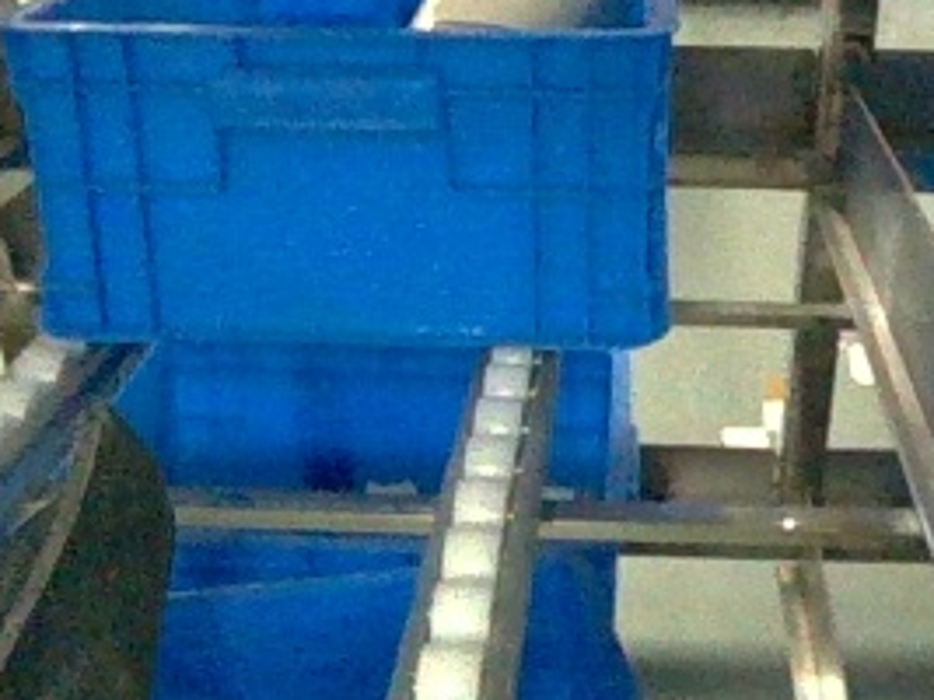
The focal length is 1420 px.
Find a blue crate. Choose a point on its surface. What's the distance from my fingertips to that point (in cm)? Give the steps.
Where the fingertips would meet: pixel (772, 495), depth ≈ 10.0 cm
Blue crate: pixel (274, 162), depth ≈ 65.7 cm
Forward = object depth - fingertip depth = 65.7 - 10.0 = 55.7 cm
Right of the fingertips ≈ -18.3 cm
Down from the fingertips ≈ -2.9 cm
Distance = √(forward² + right² + down²) = √(55.7² + (-18.3)² + (-2.9)²) = 58.7 cm
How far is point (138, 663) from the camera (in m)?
0.092
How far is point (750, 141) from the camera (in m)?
1.075
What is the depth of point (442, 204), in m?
0.665
